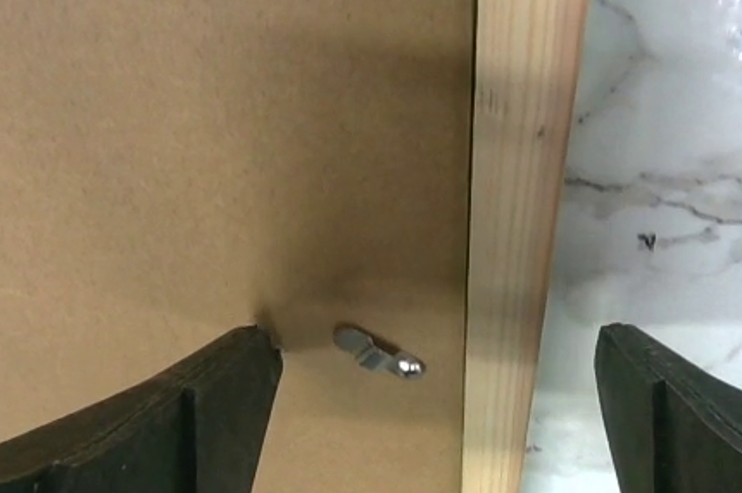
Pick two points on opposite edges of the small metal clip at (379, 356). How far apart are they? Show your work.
True size ≈ 2.2 cm
Opposite edges: (333, 333), (418, 376)
Size in pixels = √((418 - 333)² + (376 - 333)²) = 95 px
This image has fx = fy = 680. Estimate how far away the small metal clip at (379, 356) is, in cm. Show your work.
Depth = focal length × true size / size in pixels = 680 × 2.2 / 95 = 15.7 cm
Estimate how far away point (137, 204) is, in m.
0.137
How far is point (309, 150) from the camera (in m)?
0.125
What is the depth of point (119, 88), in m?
0.121
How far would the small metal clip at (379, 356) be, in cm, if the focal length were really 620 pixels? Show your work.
Depth = focal length × true size / size in pixels = 620 × 2.2 / 95 = 14.4 cm
